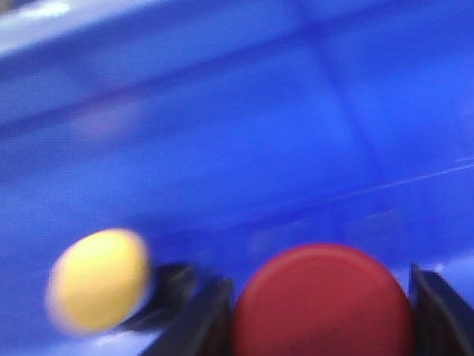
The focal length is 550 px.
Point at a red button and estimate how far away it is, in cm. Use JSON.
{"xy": [322, 326], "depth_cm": 10.0}
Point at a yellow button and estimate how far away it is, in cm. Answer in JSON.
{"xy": [98, 285], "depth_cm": 19.9}
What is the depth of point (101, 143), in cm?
18.0
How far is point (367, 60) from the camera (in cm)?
16.2
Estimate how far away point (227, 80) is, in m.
0.160
